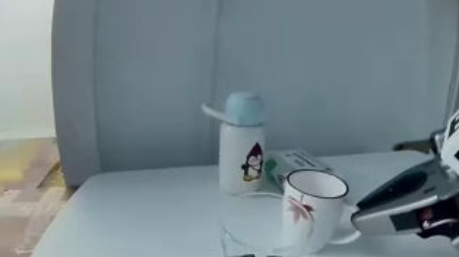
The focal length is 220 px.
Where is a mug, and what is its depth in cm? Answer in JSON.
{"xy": [316, 213], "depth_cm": 23.6}
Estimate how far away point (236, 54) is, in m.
0.540
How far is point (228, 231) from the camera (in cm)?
29.8
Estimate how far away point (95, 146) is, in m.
0.437
